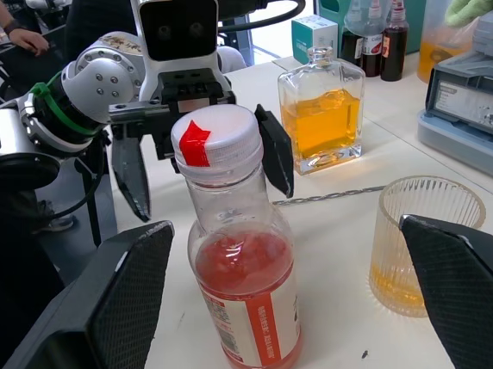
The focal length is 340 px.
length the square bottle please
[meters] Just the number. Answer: 0.144
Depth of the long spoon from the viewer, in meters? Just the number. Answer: 0.391
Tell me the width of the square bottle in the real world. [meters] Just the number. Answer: 0.098
